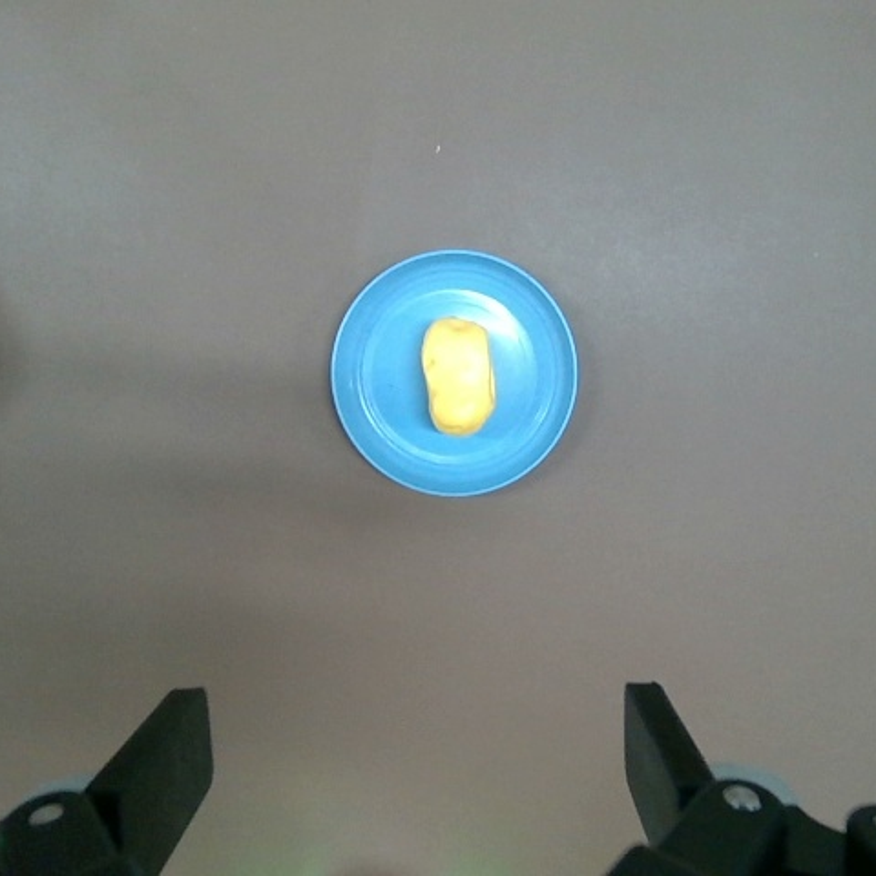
| depth at the plate at (376, 375) (mm) | 575 |
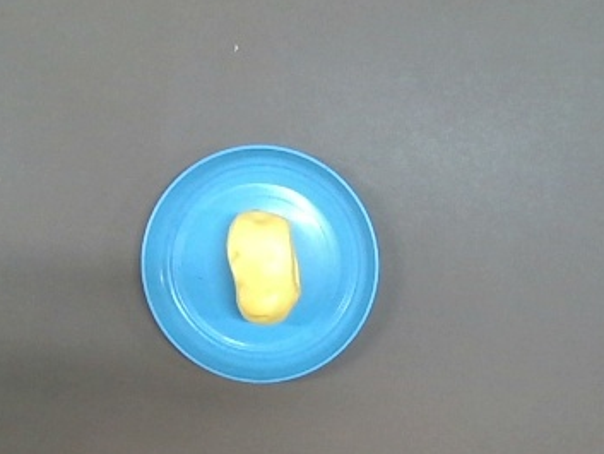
| depth at the plate at (250, 177) (mm) | 544 |
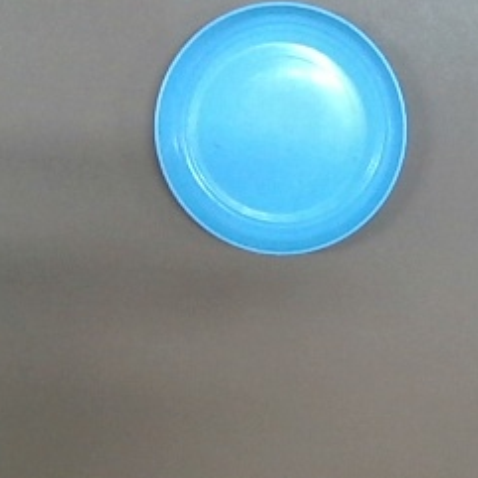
| depth at the plate at (282, 121) (mm) | 609 |
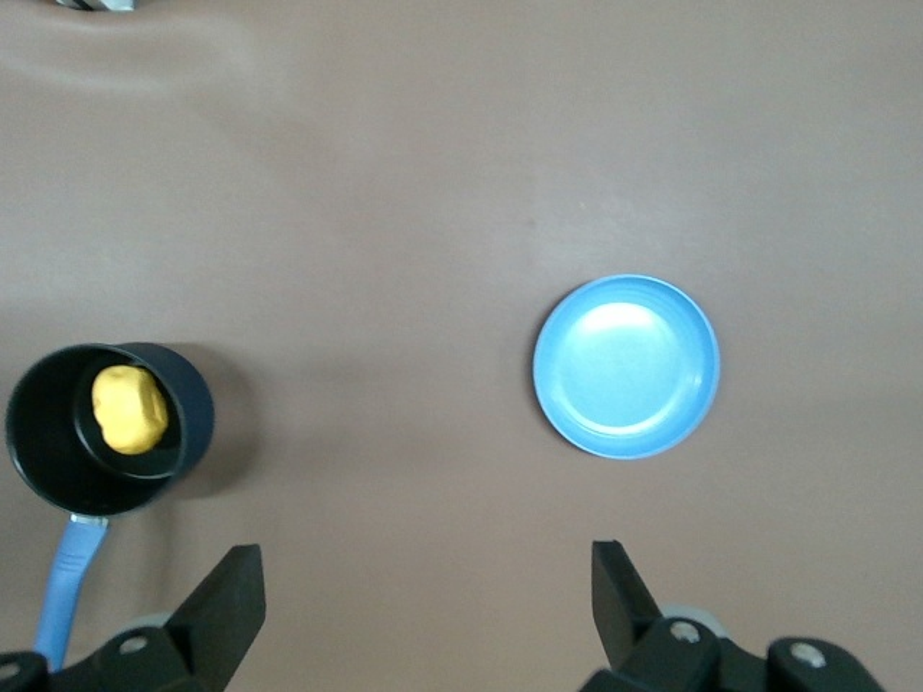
| depth at the blue handle at (84, 532) (mm) | 550 |
